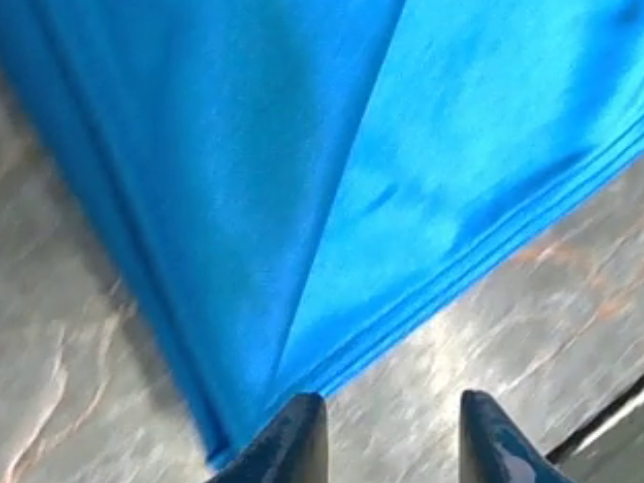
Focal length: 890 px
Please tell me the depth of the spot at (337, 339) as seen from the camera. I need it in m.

0.211 m.

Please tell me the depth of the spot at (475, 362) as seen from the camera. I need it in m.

0.249 m.

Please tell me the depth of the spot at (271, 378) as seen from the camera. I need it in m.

0.203 m.

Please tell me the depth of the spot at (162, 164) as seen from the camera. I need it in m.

0.168 m.

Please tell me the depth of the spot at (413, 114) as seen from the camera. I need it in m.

0.201 m.

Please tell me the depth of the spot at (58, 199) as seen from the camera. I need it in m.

0.165 m.

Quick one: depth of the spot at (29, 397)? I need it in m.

0.174 m.

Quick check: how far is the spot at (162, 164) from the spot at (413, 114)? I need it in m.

0.062 m.

